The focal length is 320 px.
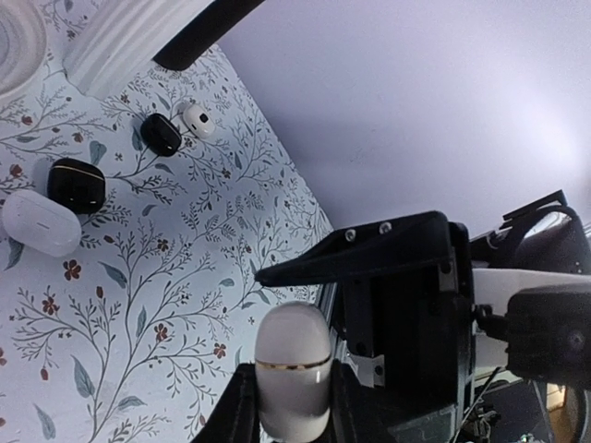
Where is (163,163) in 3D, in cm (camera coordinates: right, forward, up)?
(-15.0, 34.3, 6.2)

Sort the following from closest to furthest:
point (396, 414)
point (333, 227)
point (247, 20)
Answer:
point (396, 414)
point (247, 20)
point (333, 227)

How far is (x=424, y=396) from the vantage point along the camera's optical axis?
0.126 metres

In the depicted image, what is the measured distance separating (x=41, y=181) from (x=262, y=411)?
0.249m

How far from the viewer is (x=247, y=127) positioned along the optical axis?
568 mm

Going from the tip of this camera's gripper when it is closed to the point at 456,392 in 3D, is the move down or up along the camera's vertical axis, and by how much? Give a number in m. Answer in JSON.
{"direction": "down", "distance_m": 0.027}

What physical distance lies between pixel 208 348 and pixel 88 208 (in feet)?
0.576

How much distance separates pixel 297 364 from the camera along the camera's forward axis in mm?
76

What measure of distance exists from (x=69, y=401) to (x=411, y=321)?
22.7 centimetres

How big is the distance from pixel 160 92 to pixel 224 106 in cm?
16.0

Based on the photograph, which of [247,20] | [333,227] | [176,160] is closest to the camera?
[176,160]

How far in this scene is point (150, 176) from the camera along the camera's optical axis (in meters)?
0.317

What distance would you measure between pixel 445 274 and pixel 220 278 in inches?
10.60

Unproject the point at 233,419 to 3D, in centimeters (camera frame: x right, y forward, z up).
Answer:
(-1.4, 6.2, -4.7)

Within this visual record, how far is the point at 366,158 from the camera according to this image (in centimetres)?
70.4

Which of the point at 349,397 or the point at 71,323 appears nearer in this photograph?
the point at 349,397

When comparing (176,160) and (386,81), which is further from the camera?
(386,81)

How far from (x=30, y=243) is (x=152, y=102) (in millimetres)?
254

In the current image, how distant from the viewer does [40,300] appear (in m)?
0.170

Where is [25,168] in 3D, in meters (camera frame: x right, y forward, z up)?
(-0.216, 0.190, 0.040)

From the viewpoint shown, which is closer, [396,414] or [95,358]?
[396,414]

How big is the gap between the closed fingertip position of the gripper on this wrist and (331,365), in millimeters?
17

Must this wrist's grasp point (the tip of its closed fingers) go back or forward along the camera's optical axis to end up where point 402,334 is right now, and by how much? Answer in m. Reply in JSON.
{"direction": "forward", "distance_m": 0.055}

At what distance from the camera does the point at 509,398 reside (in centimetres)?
242.8

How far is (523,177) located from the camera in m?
0.622

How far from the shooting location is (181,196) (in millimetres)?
349

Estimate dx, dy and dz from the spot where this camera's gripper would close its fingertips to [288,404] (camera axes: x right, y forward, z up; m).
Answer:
(-0.001, -0.021, 0.003)
